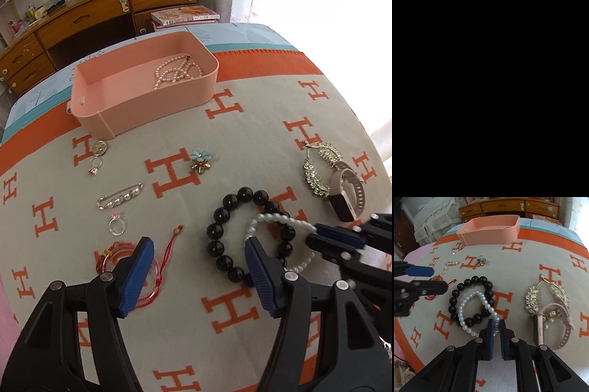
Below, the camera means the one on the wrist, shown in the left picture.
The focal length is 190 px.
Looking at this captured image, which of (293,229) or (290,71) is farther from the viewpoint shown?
(290,71)

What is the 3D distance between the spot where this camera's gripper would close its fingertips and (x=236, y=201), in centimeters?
5.8

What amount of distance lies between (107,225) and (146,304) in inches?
3.47

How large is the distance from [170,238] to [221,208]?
5.5 centimetres

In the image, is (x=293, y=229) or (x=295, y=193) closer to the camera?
(x=293, y=229)

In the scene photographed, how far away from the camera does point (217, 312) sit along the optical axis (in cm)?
15.2

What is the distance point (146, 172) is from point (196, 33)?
0.318 m

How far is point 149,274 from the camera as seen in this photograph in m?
0.162

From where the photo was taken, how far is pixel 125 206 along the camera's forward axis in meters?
0.179

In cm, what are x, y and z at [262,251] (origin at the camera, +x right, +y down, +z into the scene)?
(3.8, 3.2, 9.7)

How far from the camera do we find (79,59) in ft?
0.847

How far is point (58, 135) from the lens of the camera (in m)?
0.203

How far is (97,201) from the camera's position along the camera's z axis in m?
0.179

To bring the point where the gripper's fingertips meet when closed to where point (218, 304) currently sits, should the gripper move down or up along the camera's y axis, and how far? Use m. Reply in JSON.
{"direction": "down", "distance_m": 0.073}

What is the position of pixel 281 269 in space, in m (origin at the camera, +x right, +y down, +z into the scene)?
(0.043, 0.037, 0.081)

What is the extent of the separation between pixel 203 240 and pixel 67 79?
14.90 inches

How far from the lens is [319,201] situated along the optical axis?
0.179m

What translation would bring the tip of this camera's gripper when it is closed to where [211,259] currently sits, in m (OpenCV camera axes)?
(0.012, 0.029, 0.034)

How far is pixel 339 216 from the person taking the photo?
0.170 m

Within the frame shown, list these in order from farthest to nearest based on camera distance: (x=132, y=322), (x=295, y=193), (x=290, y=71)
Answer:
(x=290, y=71) → (x=295, y=193) → (x=132, y=322)

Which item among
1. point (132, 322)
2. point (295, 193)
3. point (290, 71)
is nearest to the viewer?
point (132, 322)

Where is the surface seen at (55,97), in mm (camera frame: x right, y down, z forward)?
(-256, -174, 227)

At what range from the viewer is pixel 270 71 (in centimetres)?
23.2

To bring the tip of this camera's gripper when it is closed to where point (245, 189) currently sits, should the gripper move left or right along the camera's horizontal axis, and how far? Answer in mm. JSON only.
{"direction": "right", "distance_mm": 44}

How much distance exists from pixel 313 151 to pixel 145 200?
8.12 inches

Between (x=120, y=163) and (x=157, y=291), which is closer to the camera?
(x=157, y=291)

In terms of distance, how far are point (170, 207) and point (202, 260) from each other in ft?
0.193
